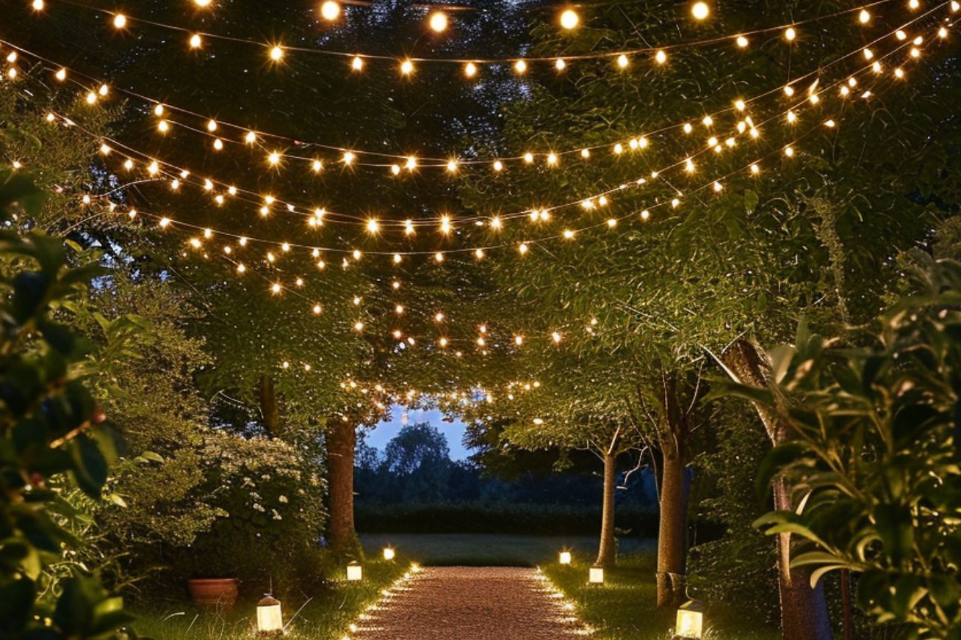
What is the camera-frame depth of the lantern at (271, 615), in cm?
988.3
